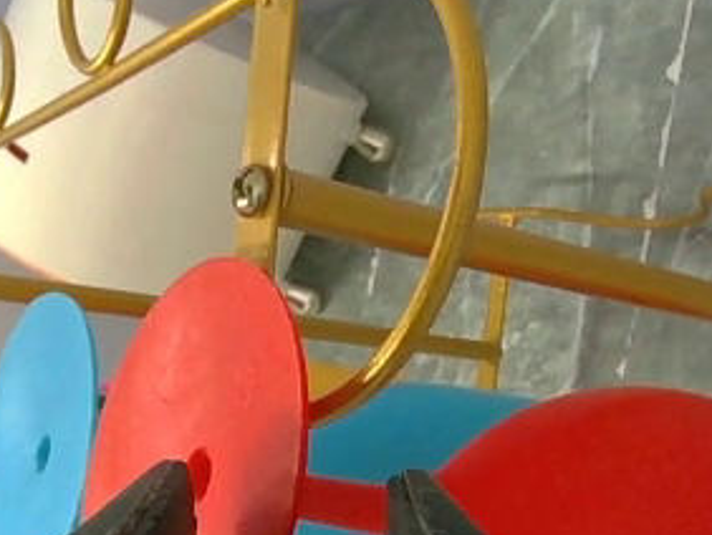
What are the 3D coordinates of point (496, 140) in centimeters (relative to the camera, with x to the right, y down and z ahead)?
(8.6, -7.7, 62.6)

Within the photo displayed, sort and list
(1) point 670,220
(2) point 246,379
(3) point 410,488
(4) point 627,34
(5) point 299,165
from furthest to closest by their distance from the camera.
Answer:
1. (5) point 299,165
2. (4) point 627,34
3. (1) point 670,220
4. (2) point 246,379
5. (3) point 410,488

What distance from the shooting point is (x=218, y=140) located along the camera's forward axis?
601mm

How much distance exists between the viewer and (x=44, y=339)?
23.2 centimetres

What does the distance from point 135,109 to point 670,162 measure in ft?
0.974

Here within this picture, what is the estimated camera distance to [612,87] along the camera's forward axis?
560mm

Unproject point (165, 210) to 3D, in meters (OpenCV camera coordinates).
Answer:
(-0.116, -0.034, 0.607)

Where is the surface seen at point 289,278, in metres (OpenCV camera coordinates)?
(-0.052, 0.010, 0.770)

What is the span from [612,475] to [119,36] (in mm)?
146

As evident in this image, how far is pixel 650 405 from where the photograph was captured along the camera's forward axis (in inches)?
8.44

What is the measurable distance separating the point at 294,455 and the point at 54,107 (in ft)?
0.508

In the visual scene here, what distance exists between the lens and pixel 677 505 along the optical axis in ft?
0.656

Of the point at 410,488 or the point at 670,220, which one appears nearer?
the point at 410,488

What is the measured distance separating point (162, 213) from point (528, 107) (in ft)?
0.753

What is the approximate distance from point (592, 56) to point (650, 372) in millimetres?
188

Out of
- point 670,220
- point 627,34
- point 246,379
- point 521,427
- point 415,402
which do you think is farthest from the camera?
point 627,34

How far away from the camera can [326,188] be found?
0.177m

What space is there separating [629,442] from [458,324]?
41.2 centimetres

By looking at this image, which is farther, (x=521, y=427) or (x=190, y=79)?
(x=190, y=79)

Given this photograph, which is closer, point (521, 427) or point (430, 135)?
point (521, 427)

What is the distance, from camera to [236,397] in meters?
0.161

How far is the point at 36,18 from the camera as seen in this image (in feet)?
1.959

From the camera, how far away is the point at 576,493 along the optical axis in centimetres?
19.5
